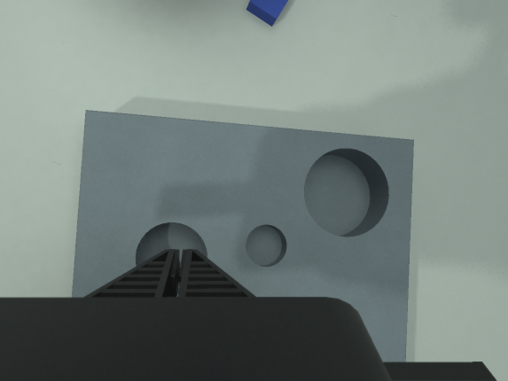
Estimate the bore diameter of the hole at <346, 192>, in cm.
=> 3.6
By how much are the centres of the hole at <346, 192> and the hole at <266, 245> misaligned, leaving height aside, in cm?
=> 4.0
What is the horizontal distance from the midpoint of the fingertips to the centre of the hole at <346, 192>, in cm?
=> 7.4
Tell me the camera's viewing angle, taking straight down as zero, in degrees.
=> 13
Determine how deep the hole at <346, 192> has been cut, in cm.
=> 1.7
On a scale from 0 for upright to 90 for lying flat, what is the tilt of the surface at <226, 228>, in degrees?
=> 90
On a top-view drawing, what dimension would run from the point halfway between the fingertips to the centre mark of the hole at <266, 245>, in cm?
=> 3.7
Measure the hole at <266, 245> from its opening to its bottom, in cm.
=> 0.7
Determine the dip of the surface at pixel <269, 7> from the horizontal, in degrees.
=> 1
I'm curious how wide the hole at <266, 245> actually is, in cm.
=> 1.7
